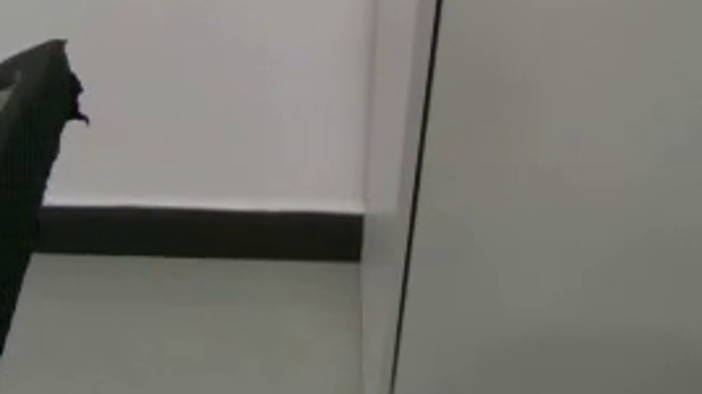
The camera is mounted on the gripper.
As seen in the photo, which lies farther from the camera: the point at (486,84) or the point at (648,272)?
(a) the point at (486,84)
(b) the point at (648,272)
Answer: (b)
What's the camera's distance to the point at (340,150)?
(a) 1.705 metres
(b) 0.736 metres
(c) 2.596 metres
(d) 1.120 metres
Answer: (b)
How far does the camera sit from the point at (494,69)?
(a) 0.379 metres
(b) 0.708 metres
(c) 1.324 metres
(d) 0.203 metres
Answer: (a)
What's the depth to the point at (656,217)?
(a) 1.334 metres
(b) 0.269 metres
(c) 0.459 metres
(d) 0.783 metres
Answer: (c)
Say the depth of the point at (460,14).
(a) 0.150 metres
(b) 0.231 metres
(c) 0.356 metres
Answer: (c)
